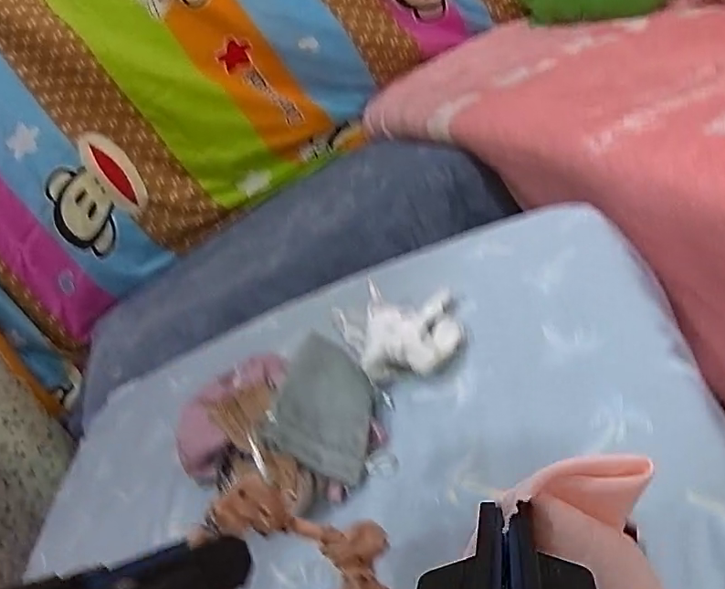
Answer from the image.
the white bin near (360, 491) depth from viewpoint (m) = White bin not found.
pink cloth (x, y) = (593, 521)
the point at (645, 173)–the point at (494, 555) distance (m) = 0.428
